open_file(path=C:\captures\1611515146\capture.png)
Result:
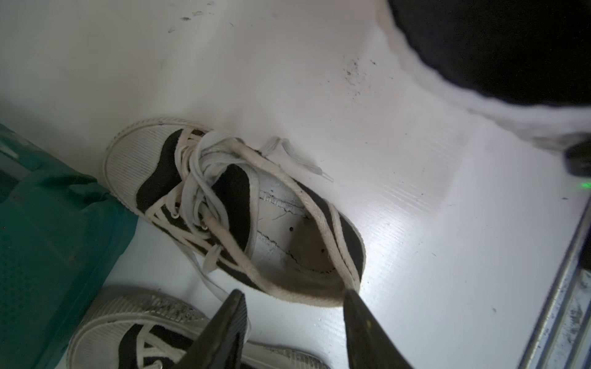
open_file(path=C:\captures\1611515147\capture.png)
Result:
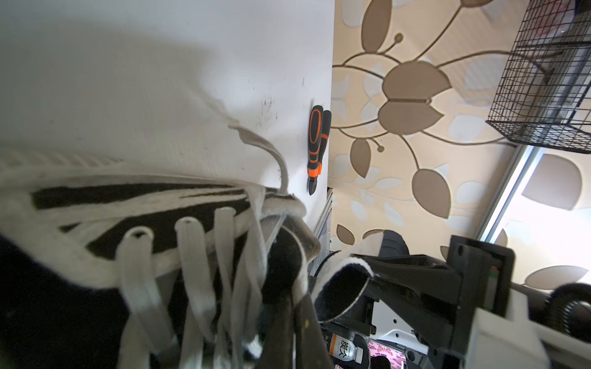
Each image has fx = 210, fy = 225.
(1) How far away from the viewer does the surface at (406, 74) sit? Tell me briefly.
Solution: The surface at (406, 74) sits about 45 centimetres away.
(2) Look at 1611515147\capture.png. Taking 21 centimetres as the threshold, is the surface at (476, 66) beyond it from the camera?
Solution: Yes.
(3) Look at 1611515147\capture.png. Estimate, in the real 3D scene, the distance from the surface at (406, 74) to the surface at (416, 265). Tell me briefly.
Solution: Around 42 centimetres.
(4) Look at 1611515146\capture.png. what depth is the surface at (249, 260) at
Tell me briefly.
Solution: The depth is 13 centimetres.
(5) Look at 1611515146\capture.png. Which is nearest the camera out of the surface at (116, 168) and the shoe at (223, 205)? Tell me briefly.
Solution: Should be the shoe at (223, 205).
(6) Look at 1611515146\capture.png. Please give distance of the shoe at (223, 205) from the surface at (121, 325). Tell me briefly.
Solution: approx 13 centimetres
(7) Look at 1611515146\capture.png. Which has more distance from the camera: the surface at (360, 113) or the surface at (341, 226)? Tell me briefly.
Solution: My answer is the surface at (360, 113).
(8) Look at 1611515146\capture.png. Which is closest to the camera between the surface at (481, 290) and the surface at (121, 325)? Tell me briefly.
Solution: The surface at (121, 325) is closest.
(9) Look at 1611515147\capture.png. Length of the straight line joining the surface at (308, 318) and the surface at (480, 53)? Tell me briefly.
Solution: Looks like 55 centimetres.
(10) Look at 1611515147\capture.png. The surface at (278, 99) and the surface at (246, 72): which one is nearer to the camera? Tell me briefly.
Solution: The surface at (246, 72) is in front.
